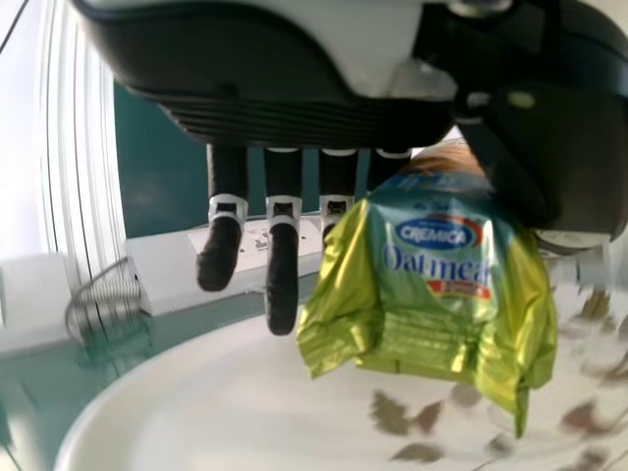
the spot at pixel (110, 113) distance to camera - 443 millimeters
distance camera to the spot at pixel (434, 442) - 114 millimeters
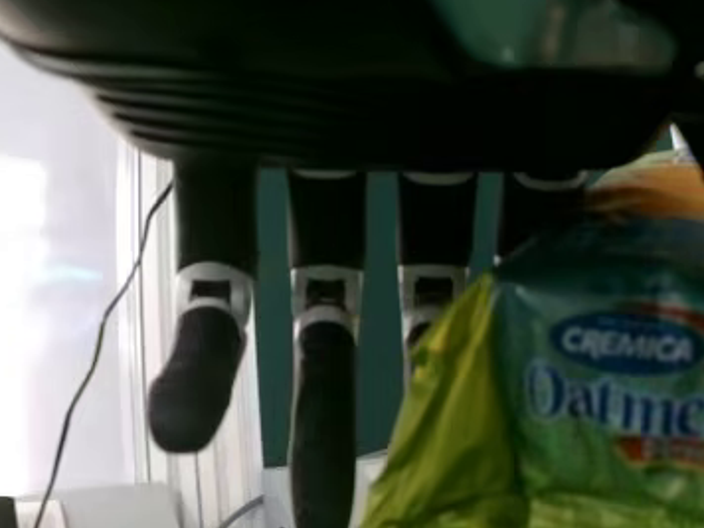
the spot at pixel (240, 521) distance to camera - 562 millimeters
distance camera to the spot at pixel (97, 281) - 577 millimeters
